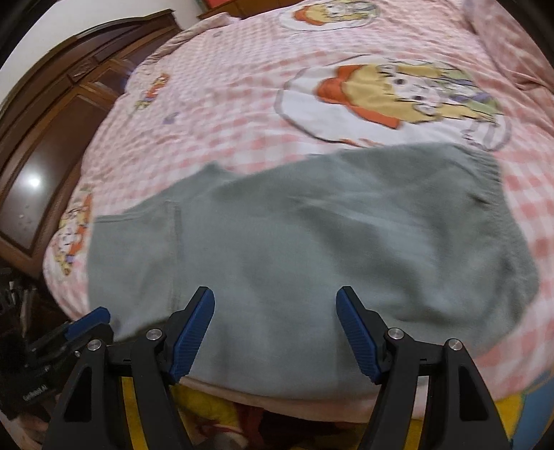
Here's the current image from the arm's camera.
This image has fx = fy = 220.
1. Work out how far the point at <288, 311> is from the point at <115, 131>. (in centimetres)
80.0 cm.
2. Camera-wise, the point at <213, 190> or the point at <244, 372>, which is closer?
The point at <244, 372>.
3. Guess how far the point at <115, 131> is from the lens. (in centimetres)
55.8 cm.
4. Depth comparison between the point at <288, 311> and the point at <123, 332>: which is farther?
The point at <123, 332>.
5. Can you tell if the point at <348, 108> is closer to the camera than the point at <229, 131>? (Y/N)
Y.
